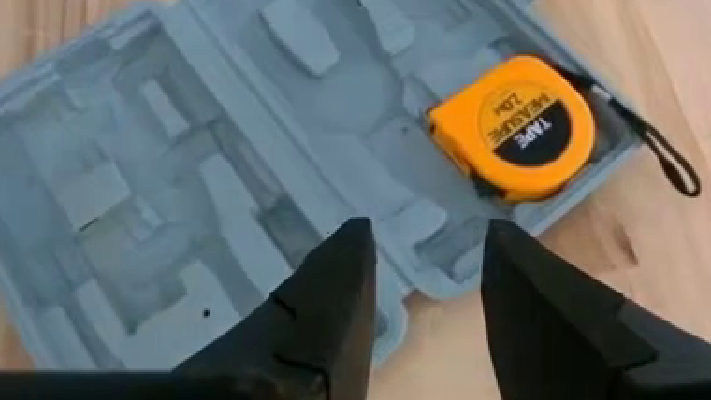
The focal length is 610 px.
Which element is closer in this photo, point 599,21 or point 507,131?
point 507,131

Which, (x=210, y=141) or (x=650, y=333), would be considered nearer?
(x=650, y=333)

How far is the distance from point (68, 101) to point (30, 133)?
21mm

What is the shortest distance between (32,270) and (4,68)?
0.404 feet

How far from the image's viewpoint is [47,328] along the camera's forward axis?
25.1cm

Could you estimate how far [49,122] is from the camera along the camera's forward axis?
11.00 inches

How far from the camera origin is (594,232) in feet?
0.861

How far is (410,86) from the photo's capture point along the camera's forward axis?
0.915 ft

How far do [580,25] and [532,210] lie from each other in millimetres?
112

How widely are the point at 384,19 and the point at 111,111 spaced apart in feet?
0.435

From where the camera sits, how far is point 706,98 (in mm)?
279

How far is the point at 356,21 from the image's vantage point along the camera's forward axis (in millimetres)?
291

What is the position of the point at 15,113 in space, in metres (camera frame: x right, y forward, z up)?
(-0.154, 0.282, 0.040)

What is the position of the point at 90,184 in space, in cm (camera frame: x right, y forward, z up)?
(-11.2, 26.5, 0.7)

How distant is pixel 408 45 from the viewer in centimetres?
28.2

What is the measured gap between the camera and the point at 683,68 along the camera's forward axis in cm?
28.6

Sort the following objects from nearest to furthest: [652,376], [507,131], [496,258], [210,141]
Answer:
[652,376], [496,258], [507,131], [210,141]

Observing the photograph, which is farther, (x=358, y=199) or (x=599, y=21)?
(x=599, y=21)

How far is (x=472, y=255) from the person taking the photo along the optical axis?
242 mm

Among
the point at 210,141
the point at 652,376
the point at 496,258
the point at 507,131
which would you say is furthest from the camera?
the point at 210,141

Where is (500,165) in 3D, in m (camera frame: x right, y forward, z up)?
(0.059, 0.247, 0.014)

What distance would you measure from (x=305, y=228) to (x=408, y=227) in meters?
0.043

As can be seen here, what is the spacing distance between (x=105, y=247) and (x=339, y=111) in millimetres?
115
